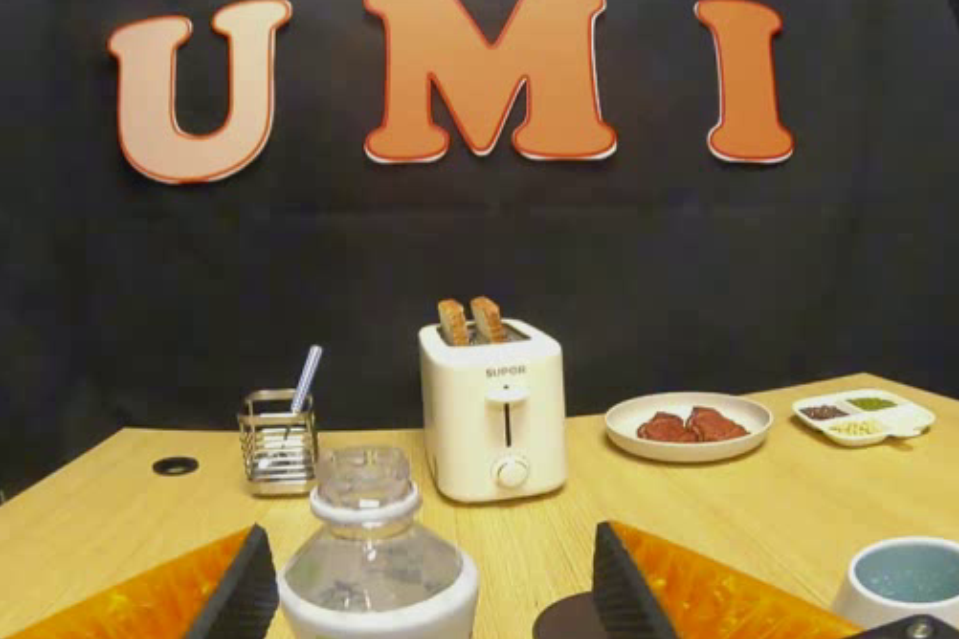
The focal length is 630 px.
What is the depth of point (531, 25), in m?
0.780
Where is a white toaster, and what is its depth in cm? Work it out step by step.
Pixel: (494, 389)
Edges: (423, 416), (564, 404)
Size in the image = √((564 − 423)² + (416 − 404)²) = 142 px
Actual size ≈ 11.9 cm
Depth = focal length × actual size / size in the image = 630 × 11.9 / 142 = 52.8 cm
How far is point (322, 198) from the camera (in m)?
0.780
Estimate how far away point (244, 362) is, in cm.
79.9
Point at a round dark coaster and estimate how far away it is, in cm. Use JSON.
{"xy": [571, 638], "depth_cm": 30.5}
